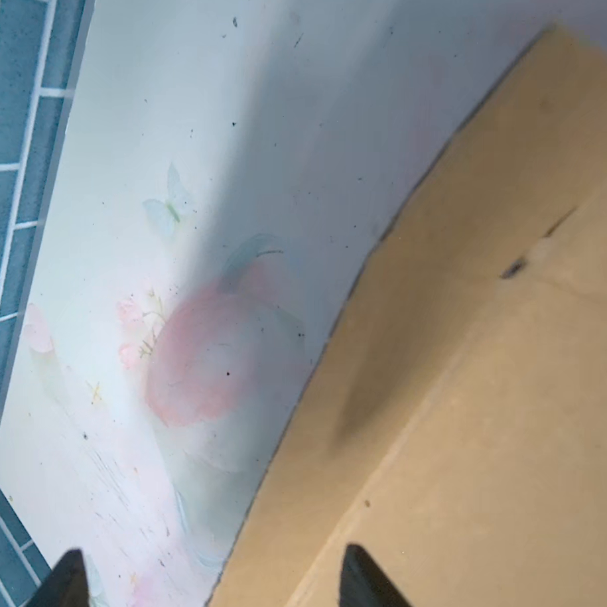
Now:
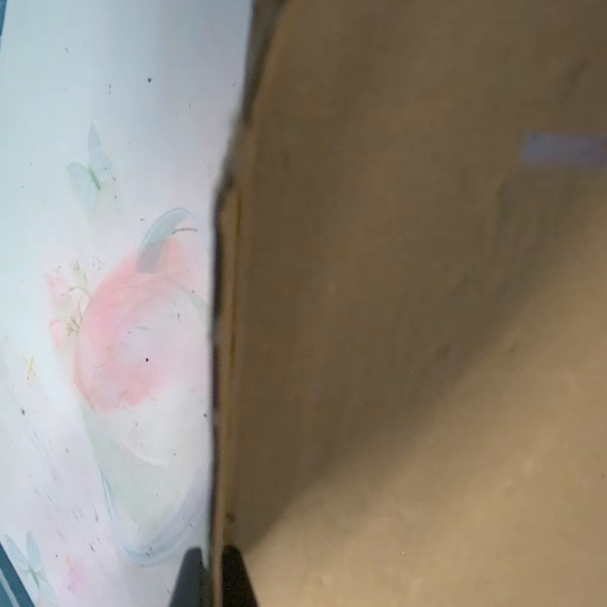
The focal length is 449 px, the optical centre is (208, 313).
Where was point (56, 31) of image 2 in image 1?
[134, 84]
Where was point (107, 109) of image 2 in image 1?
[188, 149]
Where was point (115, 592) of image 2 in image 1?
[187, 605]
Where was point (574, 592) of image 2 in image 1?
out of view
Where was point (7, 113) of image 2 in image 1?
[77, 158]
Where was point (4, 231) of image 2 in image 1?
[70, 266]
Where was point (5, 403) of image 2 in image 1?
[64, 429]
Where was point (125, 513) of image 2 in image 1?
[201, 524]
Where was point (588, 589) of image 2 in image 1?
out of view
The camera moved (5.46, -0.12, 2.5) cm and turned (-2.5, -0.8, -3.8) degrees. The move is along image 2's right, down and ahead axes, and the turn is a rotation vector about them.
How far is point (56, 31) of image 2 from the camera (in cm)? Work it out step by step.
In image 1: (134, 84)
Lens distortion: small, but non-square pixels can throw off triangulation
Depth ≈ 26.2 cm
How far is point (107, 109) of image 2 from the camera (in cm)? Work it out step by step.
In image 1: (188, 149)
Lens distortion: small, but non-square pixels can throw off triangulation
Depth ≈ 25.0 cm
